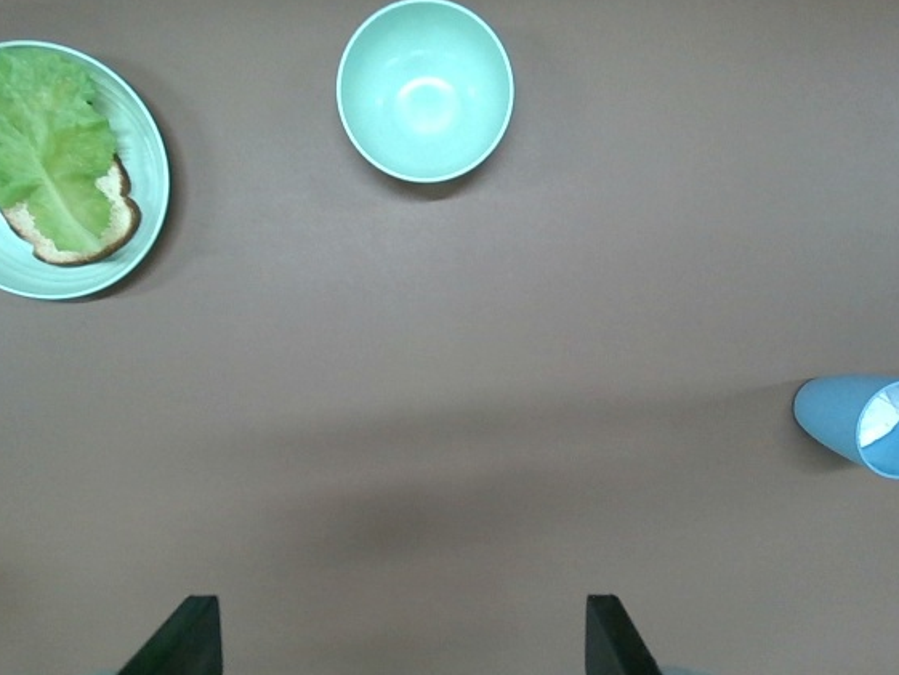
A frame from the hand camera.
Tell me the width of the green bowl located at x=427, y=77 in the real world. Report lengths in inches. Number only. 5.4
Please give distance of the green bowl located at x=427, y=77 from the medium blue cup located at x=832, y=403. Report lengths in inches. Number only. 17.0
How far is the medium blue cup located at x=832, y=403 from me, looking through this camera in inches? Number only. 20.2
